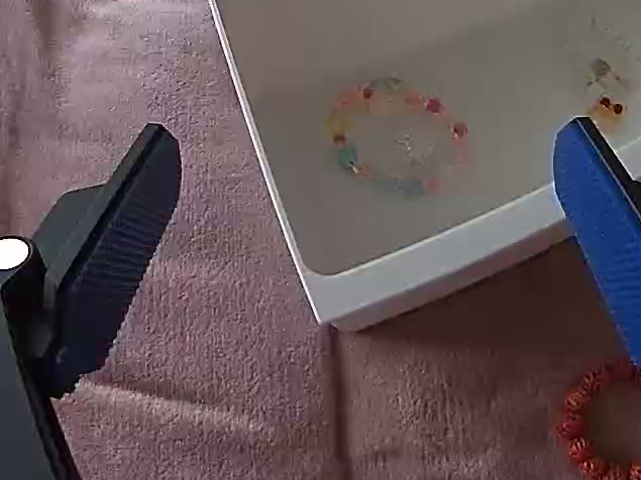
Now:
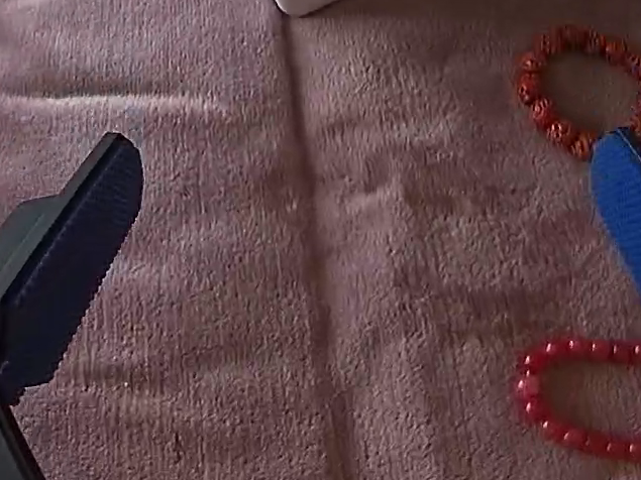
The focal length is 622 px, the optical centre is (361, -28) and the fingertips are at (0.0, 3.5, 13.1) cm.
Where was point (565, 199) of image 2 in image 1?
out of view
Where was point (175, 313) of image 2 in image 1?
out of view
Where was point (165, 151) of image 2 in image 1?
[210, 467]
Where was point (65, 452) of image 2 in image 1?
out of view
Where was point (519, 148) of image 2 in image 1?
[550, 479]
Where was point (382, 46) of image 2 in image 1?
[431, 380]
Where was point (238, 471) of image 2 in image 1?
out of view
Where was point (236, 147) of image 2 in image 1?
[280, 468]
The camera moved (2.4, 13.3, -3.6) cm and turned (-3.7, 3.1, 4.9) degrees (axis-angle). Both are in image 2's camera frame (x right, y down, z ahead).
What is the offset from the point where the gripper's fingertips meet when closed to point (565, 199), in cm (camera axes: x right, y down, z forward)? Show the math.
Match in image 1: out of view, so can't triangulate
Depth by eye ~ 24.1 cm
Right of the camera ~ 8.6 cm
Down from the camera ~ 9.6 cm
From the fingertips = (right, down, depth) - fingertips = (8.6, 9.6, 24.1) - (0.0, 3.5, 13.1) = (8.6, 6.1, 11.0) cm
Between the fingers? no
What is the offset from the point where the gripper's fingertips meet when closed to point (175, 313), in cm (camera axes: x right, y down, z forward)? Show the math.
Match in image 1: out of view, so can't triangulate
Depth by eye ~ 20.4 cm
Right of the camera ~ -7.1 cm
Down from the camera ~ 13.0 cm
From the fingertips = (right, down, depth) - fingertips = (-7.1, 13.0, 20.4) - (0.0, 3.5, 13.1) = (-7.1, 9.5, 7.3) cm
Between the fingers? no
